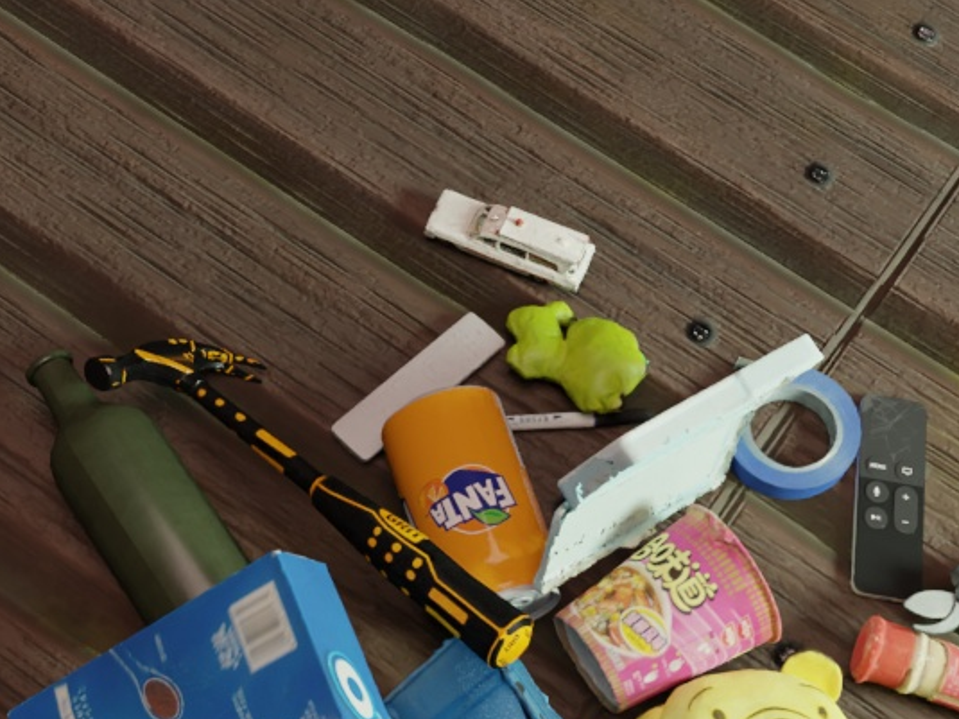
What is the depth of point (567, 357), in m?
1.067
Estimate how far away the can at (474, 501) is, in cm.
100.6
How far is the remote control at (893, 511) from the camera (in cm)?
107.9
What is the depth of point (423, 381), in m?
1.070
